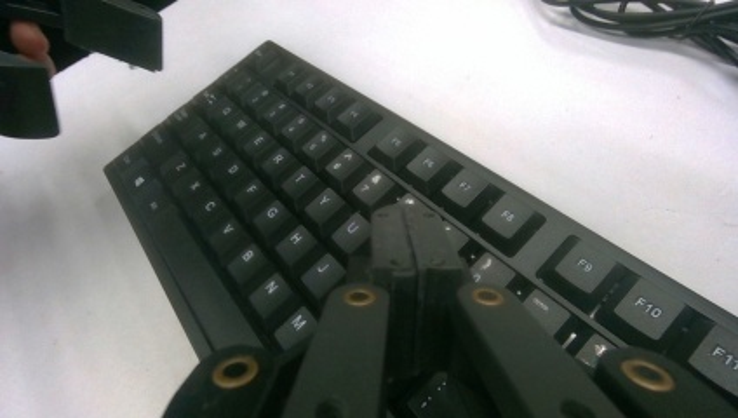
point (394, 188) z-depth: 15 centimeters
distance point (248, 155) to point (261, 103): 4 centimeters
viewer distance to point (305, 70): 21 centimeters
direct distance point (178, 248)–point (305, 70): 11 centimeters
distant one of point (178, 248), point (437, 309): point (178, 248)
